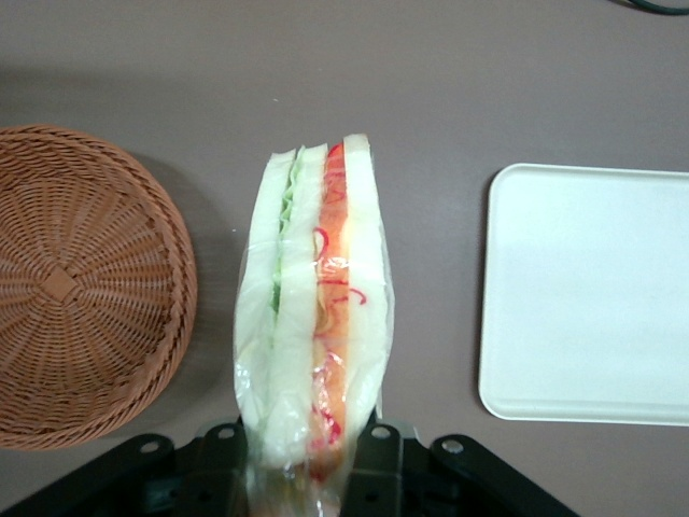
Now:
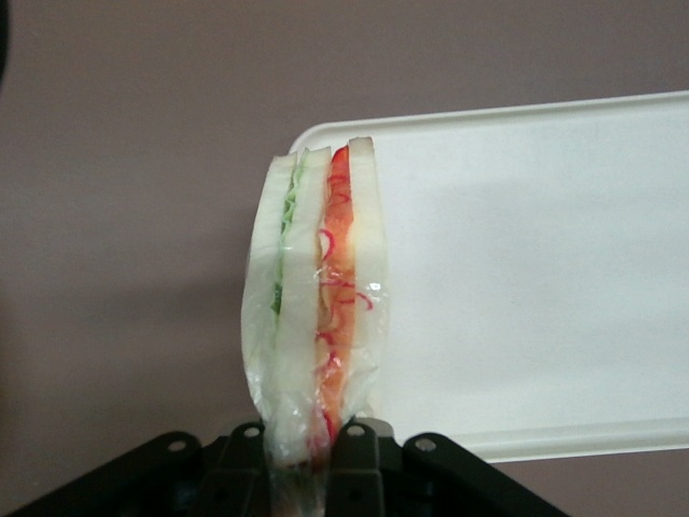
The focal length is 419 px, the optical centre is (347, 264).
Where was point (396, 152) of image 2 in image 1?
[563, 188]
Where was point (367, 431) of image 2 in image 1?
on the gripper
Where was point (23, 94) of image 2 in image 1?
[301, 106]
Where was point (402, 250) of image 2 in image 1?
[558, 258]
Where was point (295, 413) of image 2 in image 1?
moved
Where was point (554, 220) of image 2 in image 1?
[666, 251]
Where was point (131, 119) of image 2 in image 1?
[377, 135]
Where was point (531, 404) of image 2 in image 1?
[635, 384]
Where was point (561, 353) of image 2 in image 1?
[661, 349]
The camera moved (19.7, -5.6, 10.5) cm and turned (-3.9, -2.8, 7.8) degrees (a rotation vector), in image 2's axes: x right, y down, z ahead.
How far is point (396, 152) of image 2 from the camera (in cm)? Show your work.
In image 1: (563, 188)
Lens distortion: small
With the camera's turn undone = (563, 188) rotated by (3.9, 2.8, -7.8) degrees = (579, 124)
Shift in x = 579 - 396 = 183 px
Pixels from centre = 579 - 347 = 232 px
Depth = (focal length × move right - pixels from centre × move ahead) / shift = (419 × 19.7 - 232 × 10.5) / 183 = (8254.3 - 2436) / 183 = 5818.3 / 183 = 31.8 cm
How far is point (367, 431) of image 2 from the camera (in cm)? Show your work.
In image 1: it moves with the camera, so can't triangulate
Depth by eye ≈ 11.7 cm
